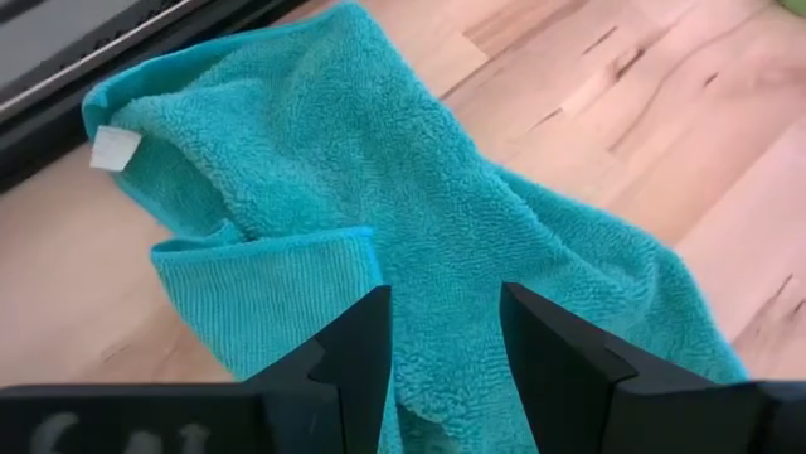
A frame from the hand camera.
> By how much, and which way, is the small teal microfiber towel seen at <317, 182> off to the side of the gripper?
5.0 centimeters to the left
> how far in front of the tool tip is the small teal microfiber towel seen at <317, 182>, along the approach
8.0 centimeters
